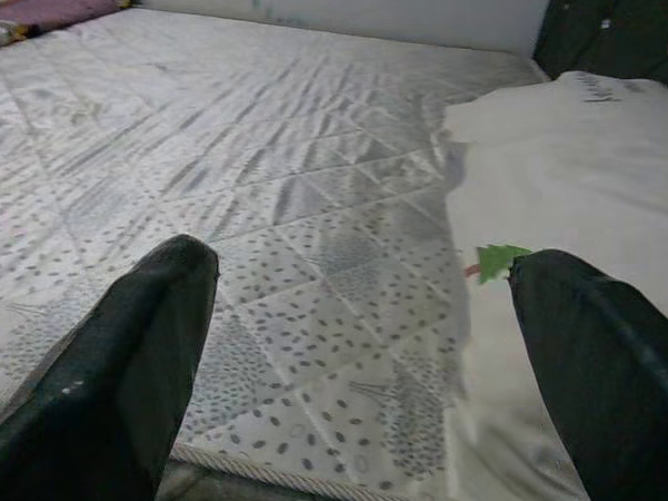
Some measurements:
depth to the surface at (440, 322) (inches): 18
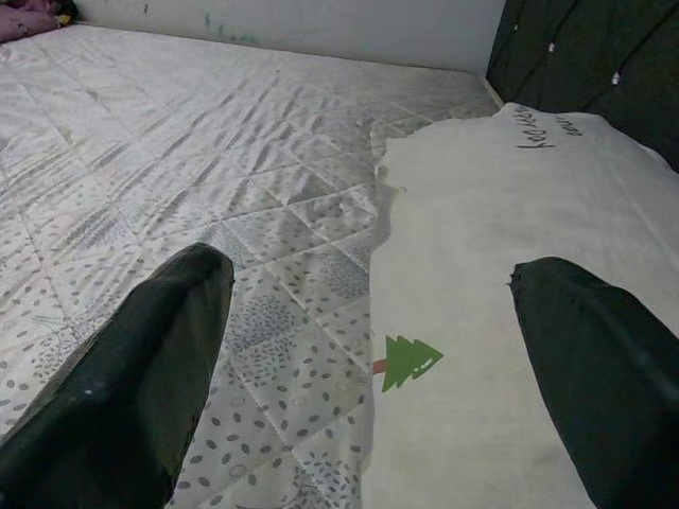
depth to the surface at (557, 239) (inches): 12
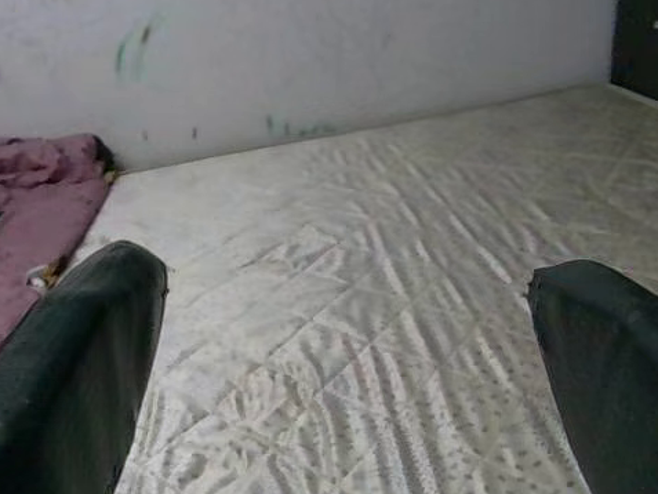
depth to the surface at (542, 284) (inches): 4
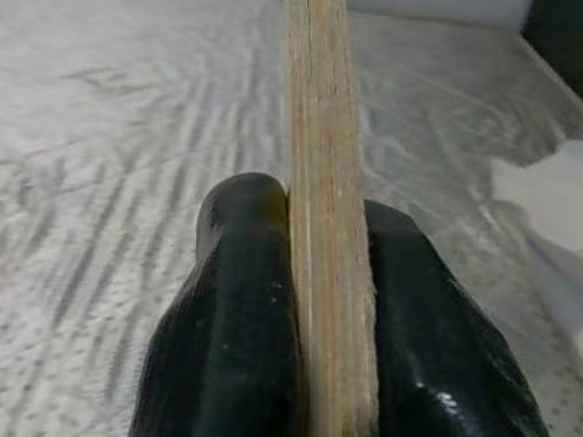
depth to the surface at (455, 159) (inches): 36
